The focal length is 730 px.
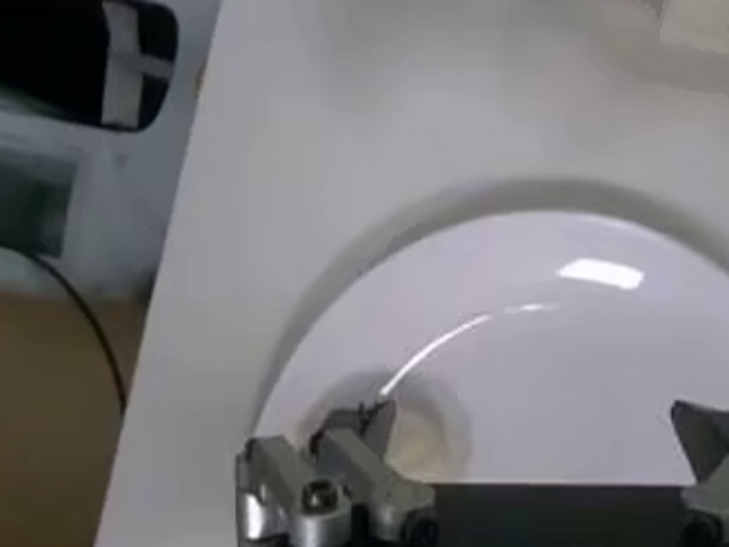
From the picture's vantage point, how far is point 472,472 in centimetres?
39.3

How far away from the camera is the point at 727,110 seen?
39.9 centimetres

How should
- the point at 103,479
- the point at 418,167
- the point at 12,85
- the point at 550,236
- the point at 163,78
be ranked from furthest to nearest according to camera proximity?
the point at 103,479 → the point at 163,78 → the point at 12,85 → the point at 418,167 → the point at 550,236

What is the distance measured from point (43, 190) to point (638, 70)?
794 mm

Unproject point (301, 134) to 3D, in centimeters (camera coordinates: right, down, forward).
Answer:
(-3.4, -7.9, 42.4)

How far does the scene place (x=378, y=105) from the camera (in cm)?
42.1

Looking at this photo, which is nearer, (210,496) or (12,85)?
(210,496)

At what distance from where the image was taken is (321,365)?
39.1cm

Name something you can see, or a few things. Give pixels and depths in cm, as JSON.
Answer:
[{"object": "plate", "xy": [550, 330], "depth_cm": 39.0}, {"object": "baozi", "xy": [416, 436], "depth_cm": 39.5}]

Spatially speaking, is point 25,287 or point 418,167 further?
point 25,287

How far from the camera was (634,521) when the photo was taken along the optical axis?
0.148m

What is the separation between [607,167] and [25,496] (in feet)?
3.543

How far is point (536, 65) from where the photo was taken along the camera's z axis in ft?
1.358

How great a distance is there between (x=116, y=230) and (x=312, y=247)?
0.613 metres

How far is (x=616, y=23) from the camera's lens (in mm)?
411

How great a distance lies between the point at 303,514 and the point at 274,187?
29.1 centimetres

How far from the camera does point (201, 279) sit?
422 millimetres

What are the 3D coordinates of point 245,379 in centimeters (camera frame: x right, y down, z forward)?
(-6.1, 5.6, 41.4)
